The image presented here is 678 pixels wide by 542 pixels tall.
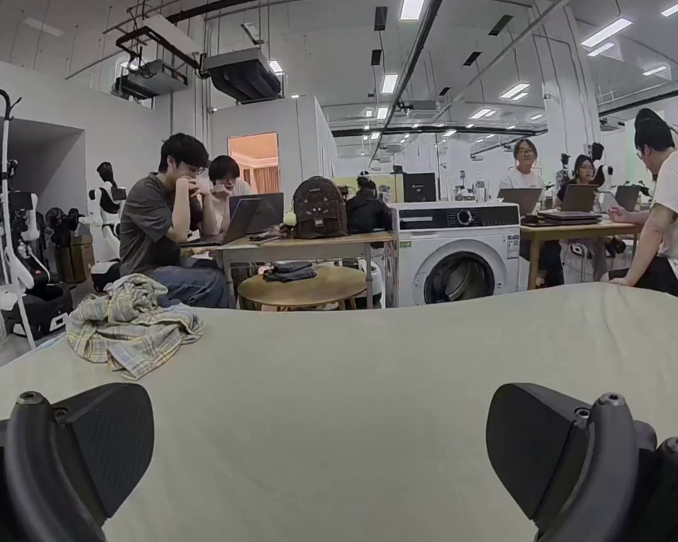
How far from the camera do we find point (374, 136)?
23.959 feet

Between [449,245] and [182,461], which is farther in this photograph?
[449,245]

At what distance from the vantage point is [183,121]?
494.9 cm

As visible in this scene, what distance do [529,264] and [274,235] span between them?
49.06 inches

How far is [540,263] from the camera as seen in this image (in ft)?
6.122

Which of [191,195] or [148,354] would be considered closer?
[148,354]

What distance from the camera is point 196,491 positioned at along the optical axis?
27.5cm

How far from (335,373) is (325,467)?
236 millimetres

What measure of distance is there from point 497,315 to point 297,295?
3.271 feet

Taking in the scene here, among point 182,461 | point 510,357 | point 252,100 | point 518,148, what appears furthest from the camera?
point 252,100

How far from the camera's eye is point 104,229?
2788mm

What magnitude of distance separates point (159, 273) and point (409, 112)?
770.8 centimetres

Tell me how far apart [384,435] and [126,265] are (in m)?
1.454

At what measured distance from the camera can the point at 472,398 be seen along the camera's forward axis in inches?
17.57

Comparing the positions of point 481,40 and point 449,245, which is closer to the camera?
point 449,245

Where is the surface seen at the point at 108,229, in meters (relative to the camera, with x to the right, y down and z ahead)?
(-2.671, -0.420, 2.796)

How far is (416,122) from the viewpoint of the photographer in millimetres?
7259

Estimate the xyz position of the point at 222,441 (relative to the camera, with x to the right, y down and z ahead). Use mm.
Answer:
(-160, 249, 369)

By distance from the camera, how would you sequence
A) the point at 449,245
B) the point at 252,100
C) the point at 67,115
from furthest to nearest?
the point at 252,100, the point at 67,115, the point at 449,245

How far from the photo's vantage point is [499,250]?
1.235 metres

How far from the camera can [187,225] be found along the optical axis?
1237mm

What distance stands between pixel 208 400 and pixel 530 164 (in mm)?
2462

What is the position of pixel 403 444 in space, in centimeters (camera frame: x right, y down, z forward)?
(9.1, 23.9, 36.9)
